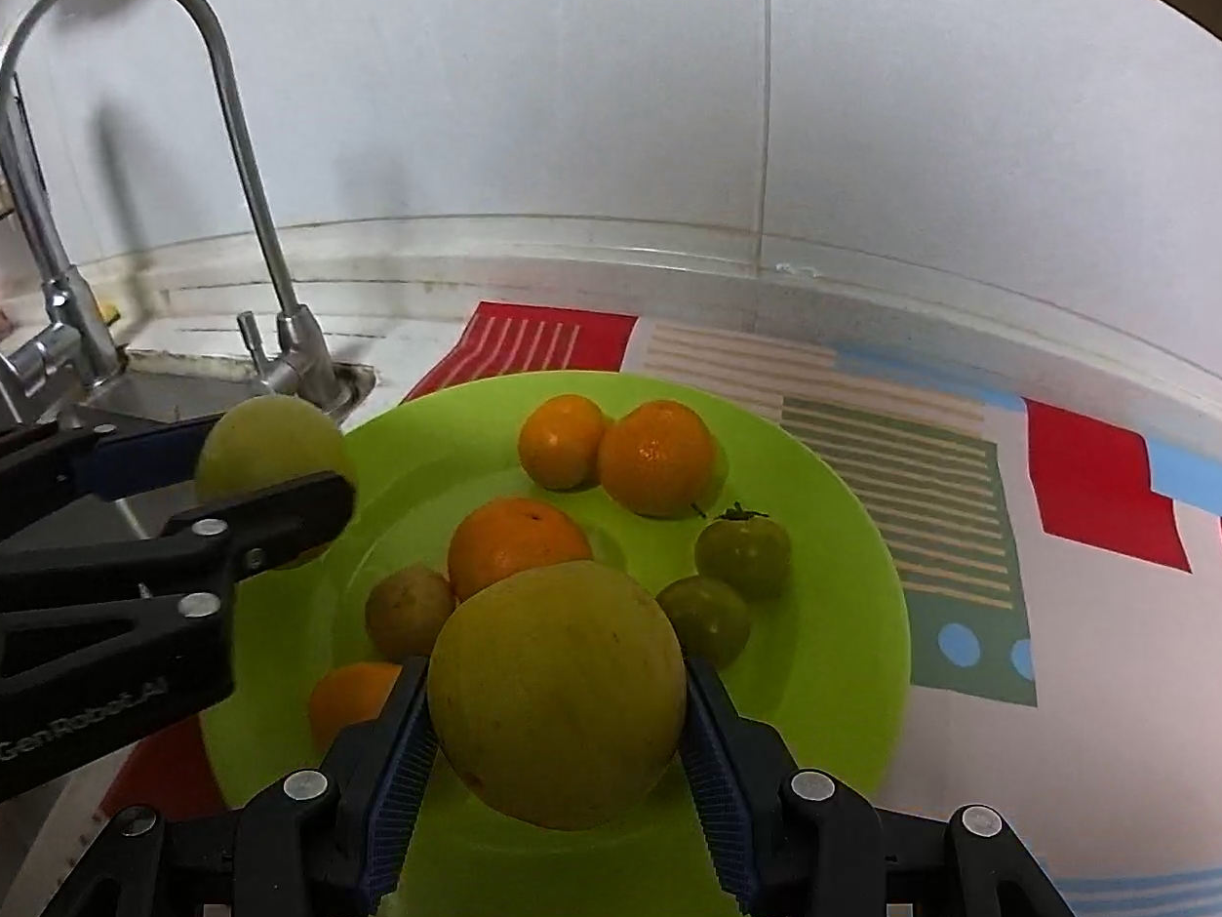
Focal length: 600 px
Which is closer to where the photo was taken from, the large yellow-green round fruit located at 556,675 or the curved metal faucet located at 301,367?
The large yellow-green round fruit, by the look of it.
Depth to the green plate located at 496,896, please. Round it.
The green plate located at 496,896 sits about 12 cm away.
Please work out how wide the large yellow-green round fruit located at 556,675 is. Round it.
4 cm
